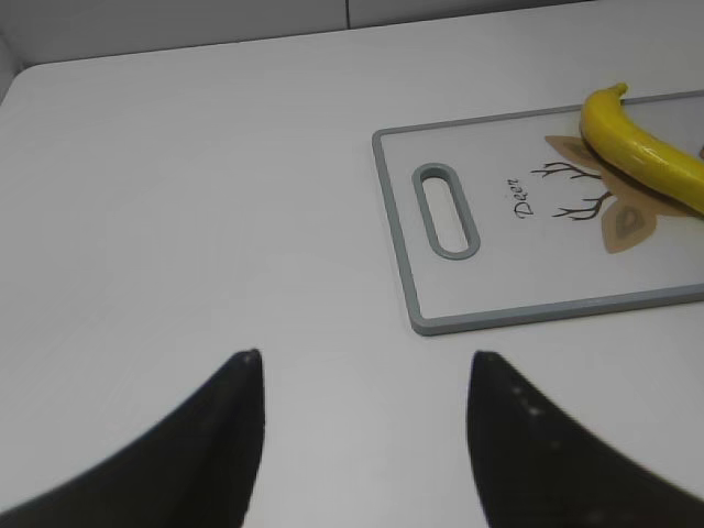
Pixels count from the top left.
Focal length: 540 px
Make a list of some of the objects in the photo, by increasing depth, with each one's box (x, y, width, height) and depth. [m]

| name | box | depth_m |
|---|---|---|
| yellow banana | [581, 84, 123, 129] | 0.420 |
| white cutting board | [373, 92, 331, 242] | 0.425 |

